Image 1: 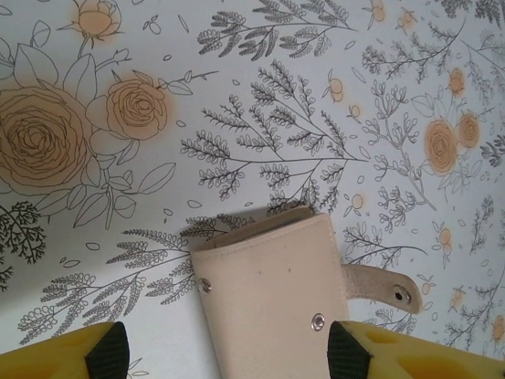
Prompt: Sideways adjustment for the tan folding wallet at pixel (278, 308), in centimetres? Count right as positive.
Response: +2.4

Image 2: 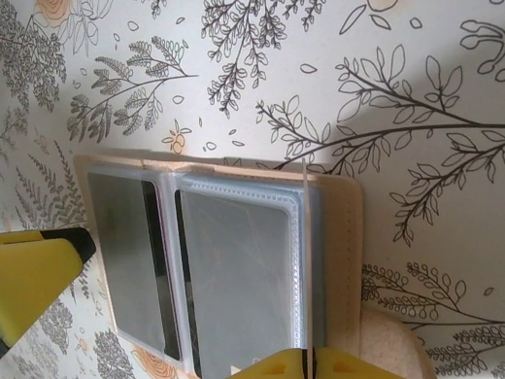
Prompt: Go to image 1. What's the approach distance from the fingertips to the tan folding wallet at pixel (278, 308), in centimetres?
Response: 5.9

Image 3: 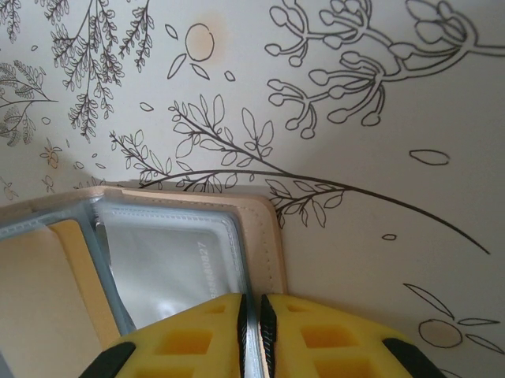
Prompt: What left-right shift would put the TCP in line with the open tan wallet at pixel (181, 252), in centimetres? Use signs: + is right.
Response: -2.4

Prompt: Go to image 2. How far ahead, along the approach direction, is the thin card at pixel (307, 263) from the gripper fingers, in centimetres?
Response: 2.6

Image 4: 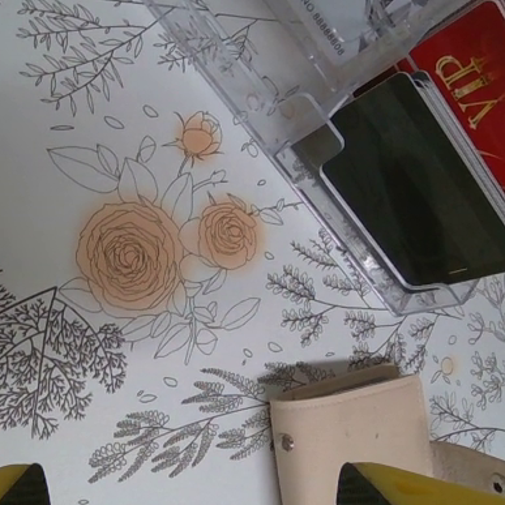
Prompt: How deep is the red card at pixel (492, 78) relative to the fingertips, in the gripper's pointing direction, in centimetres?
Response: 12.0

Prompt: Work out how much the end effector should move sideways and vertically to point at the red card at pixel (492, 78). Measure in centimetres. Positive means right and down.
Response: +10.4, -6.5

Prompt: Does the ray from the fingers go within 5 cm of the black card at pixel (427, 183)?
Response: no

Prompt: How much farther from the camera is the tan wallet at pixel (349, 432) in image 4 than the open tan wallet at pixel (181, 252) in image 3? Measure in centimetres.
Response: 9.8

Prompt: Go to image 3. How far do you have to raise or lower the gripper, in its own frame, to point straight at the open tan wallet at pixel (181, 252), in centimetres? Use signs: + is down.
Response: -1.3

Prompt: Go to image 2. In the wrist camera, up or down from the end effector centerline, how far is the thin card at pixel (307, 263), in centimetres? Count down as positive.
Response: -1.4

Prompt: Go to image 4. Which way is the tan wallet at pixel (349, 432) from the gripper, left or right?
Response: right

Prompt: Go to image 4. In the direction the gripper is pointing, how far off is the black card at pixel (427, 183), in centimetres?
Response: 12.4

